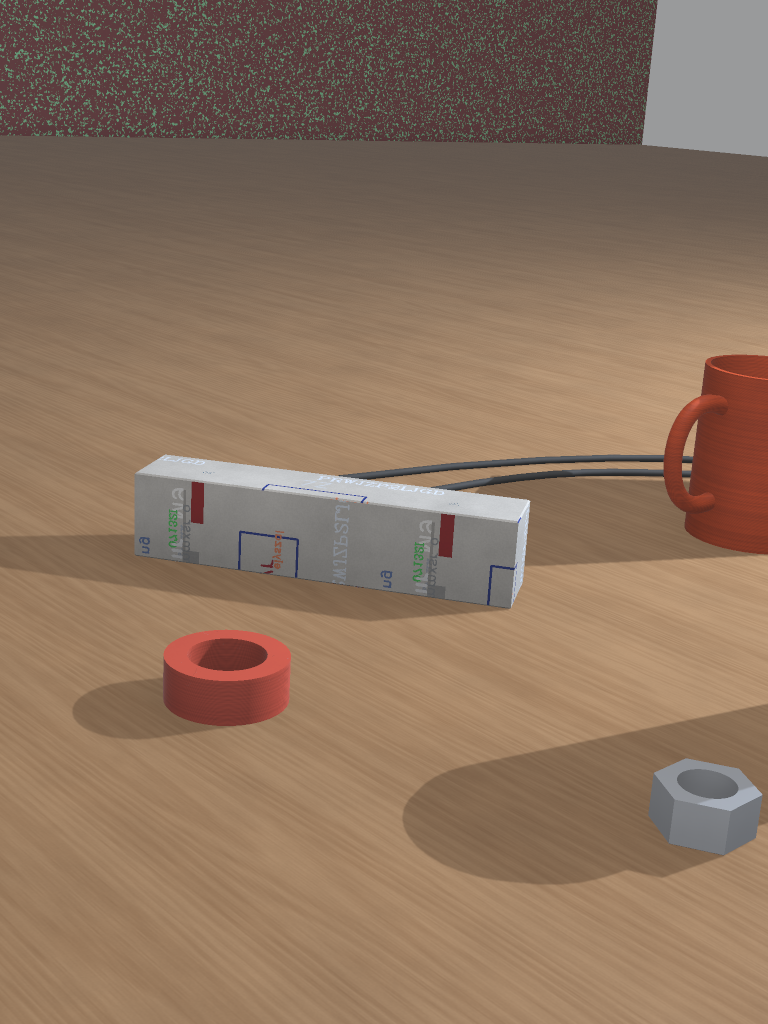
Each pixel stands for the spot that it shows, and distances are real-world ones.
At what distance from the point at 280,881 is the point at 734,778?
163 millimetres

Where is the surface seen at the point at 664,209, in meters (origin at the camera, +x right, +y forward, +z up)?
(0.589, 2.913, 0.636)

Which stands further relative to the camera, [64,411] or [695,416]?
[64,411]

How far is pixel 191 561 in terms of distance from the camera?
2.311ft

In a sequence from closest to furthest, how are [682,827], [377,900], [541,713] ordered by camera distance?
[377,900]
[682,827]
[541,713]

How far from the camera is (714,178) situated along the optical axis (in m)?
4.035

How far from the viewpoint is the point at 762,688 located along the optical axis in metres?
0.597

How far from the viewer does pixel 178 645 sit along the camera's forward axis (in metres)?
0.559

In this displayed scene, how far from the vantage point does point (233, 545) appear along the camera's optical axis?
69.6 cm

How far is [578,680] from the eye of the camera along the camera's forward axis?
1.951ft

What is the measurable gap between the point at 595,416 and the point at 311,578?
1.442 ft

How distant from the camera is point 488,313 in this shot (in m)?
1.504

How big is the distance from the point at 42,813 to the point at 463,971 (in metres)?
0.157

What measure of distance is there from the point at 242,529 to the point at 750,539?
285 millimetres

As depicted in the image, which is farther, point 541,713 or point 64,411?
point 64,411

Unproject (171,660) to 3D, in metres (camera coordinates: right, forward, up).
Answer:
(-0.083, 0.545, -0.058)

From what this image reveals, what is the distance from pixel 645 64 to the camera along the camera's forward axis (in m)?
5.935

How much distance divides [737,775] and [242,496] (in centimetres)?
29.8

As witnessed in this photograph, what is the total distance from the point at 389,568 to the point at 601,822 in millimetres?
225

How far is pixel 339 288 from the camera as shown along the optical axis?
5.298ft

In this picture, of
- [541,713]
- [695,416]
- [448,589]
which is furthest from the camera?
[695,416]

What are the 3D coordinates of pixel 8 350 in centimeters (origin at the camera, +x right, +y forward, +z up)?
(-31.9, 117.9, 13.7)

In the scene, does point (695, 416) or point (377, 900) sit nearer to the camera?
point (377, 900)
